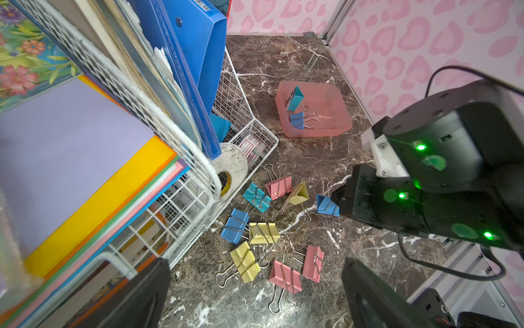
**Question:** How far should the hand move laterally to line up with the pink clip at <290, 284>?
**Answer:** 56 mm right

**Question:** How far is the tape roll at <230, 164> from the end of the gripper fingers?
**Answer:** around 207 mm

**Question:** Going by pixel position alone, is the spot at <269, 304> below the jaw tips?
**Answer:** yes

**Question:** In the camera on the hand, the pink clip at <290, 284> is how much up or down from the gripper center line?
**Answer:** 212 mm down

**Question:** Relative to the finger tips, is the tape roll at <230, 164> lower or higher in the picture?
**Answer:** higher

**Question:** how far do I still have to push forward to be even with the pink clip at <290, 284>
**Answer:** around 122 mm

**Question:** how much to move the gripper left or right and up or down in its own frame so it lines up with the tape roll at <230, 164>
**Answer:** 41 mm left / 46 mm down

